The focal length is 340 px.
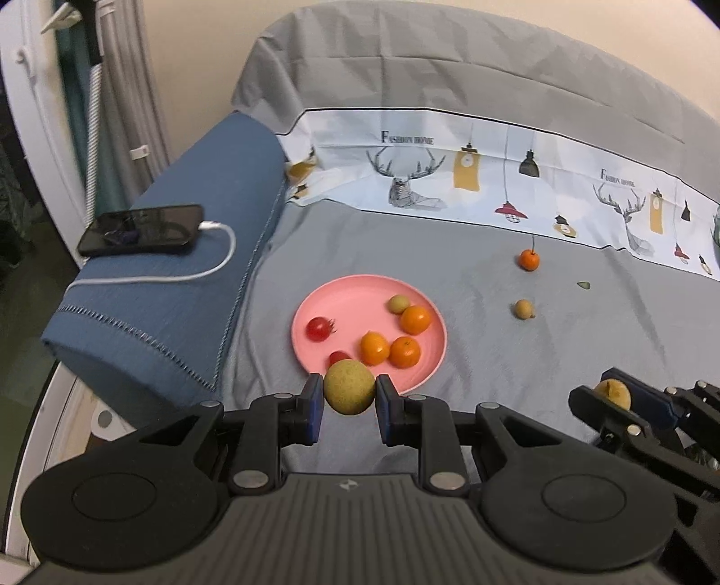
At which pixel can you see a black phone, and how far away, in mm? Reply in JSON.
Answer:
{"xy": [142, 230], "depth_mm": 324}

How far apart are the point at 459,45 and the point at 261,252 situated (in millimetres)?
617

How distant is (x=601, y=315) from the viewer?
1.543 ft

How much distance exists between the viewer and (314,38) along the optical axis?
56.1cm

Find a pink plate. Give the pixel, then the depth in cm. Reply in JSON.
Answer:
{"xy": [351, 293], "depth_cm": 48.4}

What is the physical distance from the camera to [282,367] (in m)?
0.397

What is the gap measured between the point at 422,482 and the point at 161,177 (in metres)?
0.537

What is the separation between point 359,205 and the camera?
25.82 inches

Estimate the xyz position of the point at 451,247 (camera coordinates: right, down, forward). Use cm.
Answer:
(18.0, -9.7, 58.3)

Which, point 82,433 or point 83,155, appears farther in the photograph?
point 82,433

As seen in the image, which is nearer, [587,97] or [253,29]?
[587,97]

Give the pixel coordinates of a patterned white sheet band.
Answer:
[495,176]

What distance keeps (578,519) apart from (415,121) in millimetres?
768

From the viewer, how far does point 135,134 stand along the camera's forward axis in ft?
2.136

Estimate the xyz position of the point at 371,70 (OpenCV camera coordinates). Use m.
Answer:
(0.042, -0.500, 0.601)

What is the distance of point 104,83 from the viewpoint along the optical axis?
479 millimetres

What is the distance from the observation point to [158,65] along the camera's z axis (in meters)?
0.712

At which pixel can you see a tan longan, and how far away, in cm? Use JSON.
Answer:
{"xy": [398, 304], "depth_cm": 45.9}

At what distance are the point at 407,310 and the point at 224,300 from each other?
0.236 m

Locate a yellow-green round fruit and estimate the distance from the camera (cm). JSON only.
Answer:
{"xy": [350, 387], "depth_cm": 12.8}

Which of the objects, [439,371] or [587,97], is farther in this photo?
[587,97]

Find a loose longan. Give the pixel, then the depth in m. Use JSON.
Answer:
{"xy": [523, 309], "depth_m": 0.462}

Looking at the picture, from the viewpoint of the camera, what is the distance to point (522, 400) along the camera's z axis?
0.376 metres
